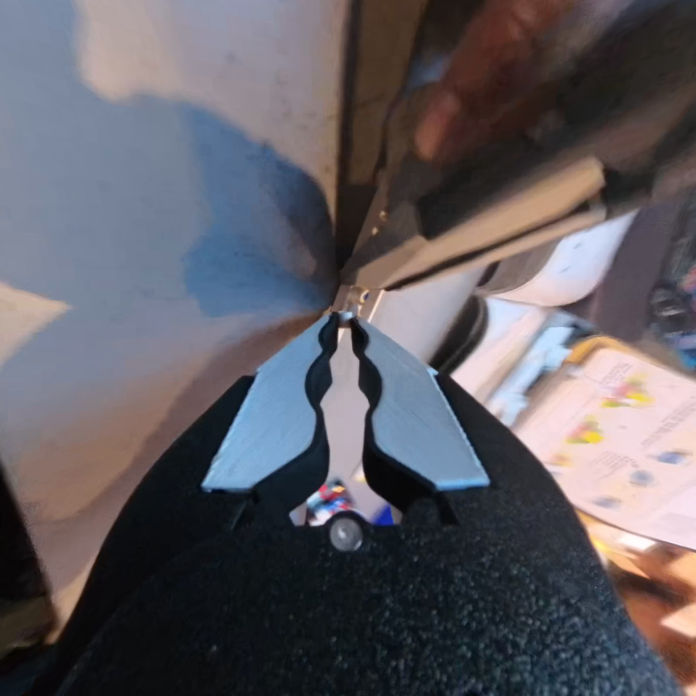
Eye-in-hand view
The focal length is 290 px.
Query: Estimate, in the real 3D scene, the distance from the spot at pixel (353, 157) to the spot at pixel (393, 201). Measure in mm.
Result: About 27 mm.
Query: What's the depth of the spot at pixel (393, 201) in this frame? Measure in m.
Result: About 0.109 m.
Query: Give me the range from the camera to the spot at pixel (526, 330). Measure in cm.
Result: About 36.4 cm.
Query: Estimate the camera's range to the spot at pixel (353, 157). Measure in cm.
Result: About 11.6 cm.
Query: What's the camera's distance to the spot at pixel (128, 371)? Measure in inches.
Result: About 4.5 in.
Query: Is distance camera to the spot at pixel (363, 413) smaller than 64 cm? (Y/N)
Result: Y.
